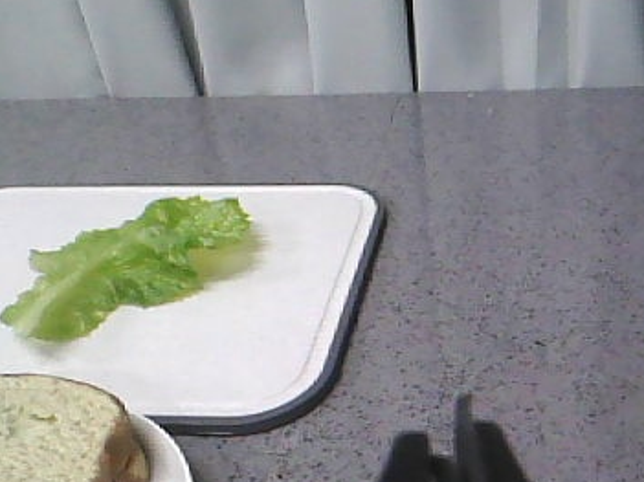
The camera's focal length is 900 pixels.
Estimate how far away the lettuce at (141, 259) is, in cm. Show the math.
True size ~ 14.8 cm
Edge pixels: (1, 316), (248, 217)
Size in the image = sqrt((248 - 1)**2 + (316 - 217)**2) = 266 px
Distance = focal length * true size / size in the image = 900 * 14.8 / 266 = 50.1 cm
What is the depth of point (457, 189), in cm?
63.5
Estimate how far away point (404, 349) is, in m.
0.48
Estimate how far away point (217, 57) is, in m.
0.80
